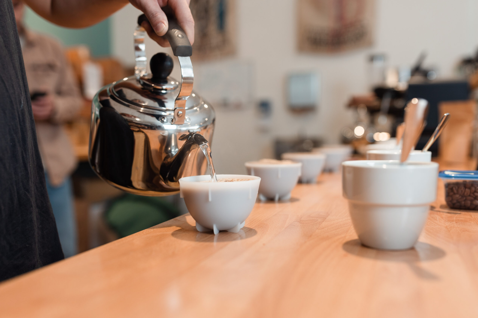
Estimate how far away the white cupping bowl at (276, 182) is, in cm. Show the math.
Edge pixels: (244, 164), (301, 164)
Actual size ≈ 11.3 cm
Size in the image = 301 - 244 = 57 px
Focal length ≈ 370 px
Distance = focal length × actual size / size in the image = 370 × 11.3 / 57 = 73.4 cm
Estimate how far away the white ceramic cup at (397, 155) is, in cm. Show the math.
Edge pixels: (366, 154), (431, 156)
Actual size ≈ 12.3 cm
Size in the image = √((431 - 366)² + (156 - 154)²) = 65 px
Distance = focal length × actual size / size in the image = 370 × 12.3 / 65 = 70.0 cm
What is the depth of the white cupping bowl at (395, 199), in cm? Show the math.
Edge pixels: (342, 193), (436, 193)
Actual size ≈ 11.0 cm
Size in the image = 436 - 342 = 94 px
Distance = focal length × actual size / size in the image = 370 × 11.0 / 94 = 43.3 cm
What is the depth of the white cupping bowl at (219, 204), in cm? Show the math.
Edge pixels: (178, 180), (260, 180)
Actual size ≈ 11.2 cm
Size in the image = 260 - 178 = 82 px
Distance = focal length × actual size / size in the image = 370 × 11.2 / 82 = 50.5 cm
